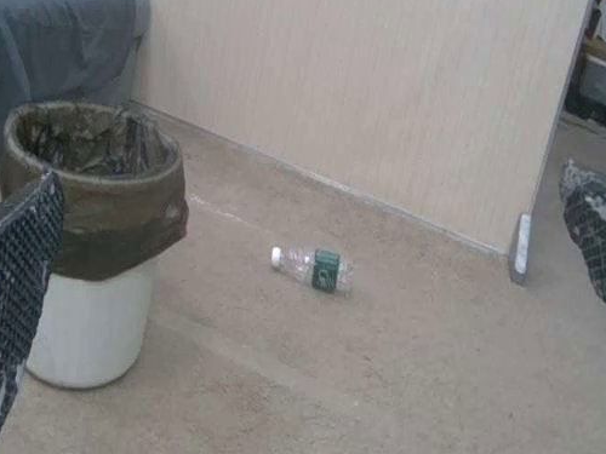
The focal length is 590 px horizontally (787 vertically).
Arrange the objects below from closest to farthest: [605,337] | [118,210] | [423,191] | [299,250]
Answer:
[118,210] < [299,250] < [605,337] < [423,191]

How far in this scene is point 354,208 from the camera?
170.4 centimetres

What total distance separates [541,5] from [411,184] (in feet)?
1.646

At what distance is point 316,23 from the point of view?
1.718 metres

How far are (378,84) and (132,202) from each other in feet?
3.541

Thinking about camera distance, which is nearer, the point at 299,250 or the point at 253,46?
the point at 299,250

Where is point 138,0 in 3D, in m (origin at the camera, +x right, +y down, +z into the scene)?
(-0.505, -0.521, 1.758)

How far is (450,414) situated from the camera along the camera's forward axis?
107.1 centimetres

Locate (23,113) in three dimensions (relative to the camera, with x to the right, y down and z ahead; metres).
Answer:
(-0.412, -0.125, 0.839)

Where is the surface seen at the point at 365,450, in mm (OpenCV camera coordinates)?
(93, 255, 928)

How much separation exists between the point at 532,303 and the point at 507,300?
0.079 metres

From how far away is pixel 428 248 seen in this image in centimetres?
163.6

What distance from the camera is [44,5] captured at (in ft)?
4.276

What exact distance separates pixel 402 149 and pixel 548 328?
0.542 meters

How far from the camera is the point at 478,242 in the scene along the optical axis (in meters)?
1.775

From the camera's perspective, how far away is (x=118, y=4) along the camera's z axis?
5.320 ft

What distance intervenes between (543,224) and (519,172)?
45.1cm

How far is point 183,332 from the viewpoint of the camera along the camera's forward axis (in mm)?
1021

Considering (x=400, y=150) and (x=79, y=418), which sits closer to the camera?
(x=79, y=418)

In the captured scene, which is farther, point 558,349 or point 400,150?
point 400,150

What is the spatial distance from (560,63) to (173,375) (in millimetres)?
1205

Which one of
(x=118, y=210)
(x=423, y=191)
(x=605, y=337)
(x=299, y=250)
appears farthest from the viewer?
(x=423, y=191)

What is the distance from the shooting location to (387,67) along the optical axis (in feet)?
5.589
